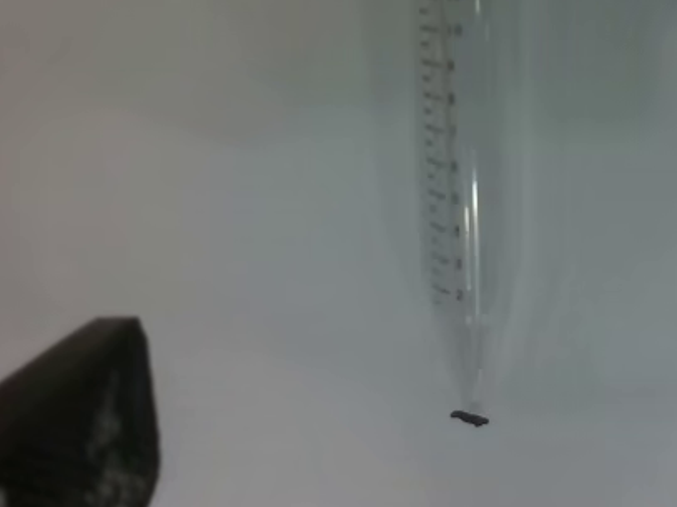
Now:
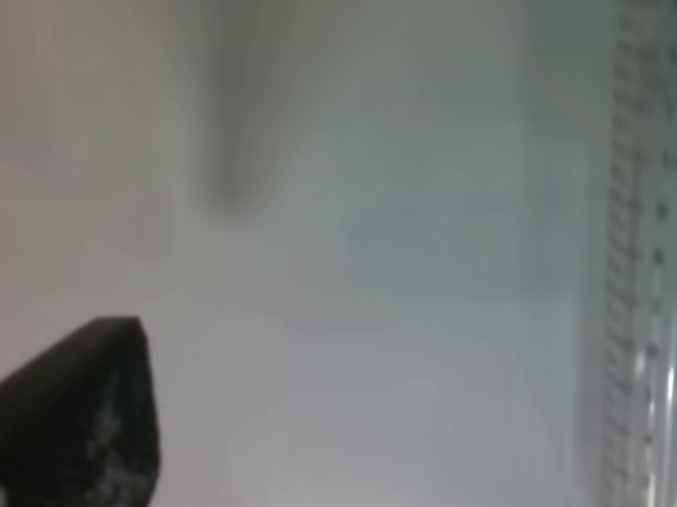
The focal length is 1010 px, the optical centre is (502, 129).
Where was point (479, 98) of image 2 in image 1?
[316, 7]
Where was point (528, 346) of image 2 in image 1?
[366, 195]
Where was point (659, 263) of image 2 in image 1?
[458, 125]
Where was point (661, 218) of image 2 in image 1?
[456, 91]
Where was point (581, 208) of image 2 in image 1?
[397, 87]
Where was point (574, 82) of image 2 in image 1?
out of view
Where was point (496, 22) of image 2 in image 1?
out of view
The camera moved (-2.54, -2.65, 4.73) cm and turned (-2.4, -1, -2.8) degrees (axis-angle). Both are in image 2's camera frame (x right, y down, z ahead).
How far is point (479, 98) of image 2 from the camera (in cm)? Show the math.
Same point in image 1: (316, 7)
Lens distortion: small
With the camera's turn undone = (316, 7) rotated by (2.4, 1, 2.8) degrees = (340, -44)
Disparity in y = -44 - 98 = -142 px
Pixels from centre = -44 - 129 = -173 px
Depth = (focal length * move down - pixels from centre * move ahead) / disparity = (1010 * (-2.65) - (-173) * 4.73) / (-142) = (-2676.5 - (-818.29)) / (-142) = -1858.21 / (-142) = 13.1 cm
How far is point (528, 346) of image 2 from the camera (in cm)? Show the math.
Same point in image 1: (366, 195)
Lens distortion: small
With the camera's turn undone = (366, 195) rotated by (2.4, 1, 2.8) degrees = (382, 146)
Disparity in y = 146 - 346 = -200 px
Pixels from centre = 146 - 129 = 17 px
Depth = (focal length * move down - pixels from centre * move ahead) / disparity = (1010 * (-2.65) - 17 * 4.73) / (-200) = (-2676.5 - 80.41) / (-200) = -2756.91 / (-200) = 13.8 cm
